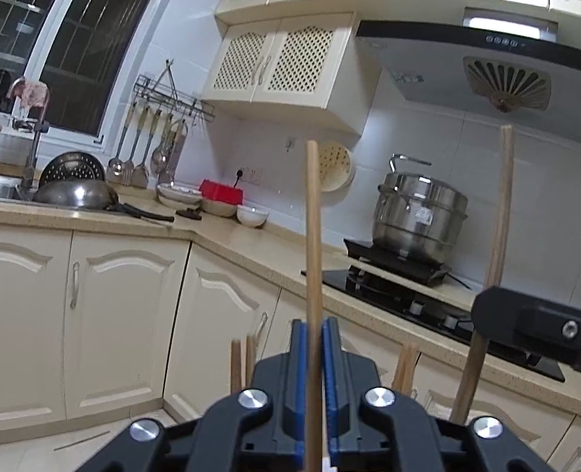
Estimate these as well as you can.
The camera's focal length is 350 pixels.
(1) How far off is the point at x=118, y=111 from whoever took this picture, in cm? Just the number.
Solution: 136.8
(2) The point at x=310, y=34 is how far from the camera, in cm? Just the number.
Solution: 126.6
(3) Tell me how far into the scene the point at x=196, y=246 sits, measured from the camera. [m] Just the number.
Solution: 1.148
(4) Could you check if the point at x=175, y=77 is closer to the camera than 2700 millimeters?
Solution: Yes.
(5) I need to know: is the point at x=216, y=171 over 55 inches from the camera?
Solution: Yes.
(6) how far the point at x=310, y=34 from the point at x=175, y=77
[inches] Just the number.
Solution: 26.4
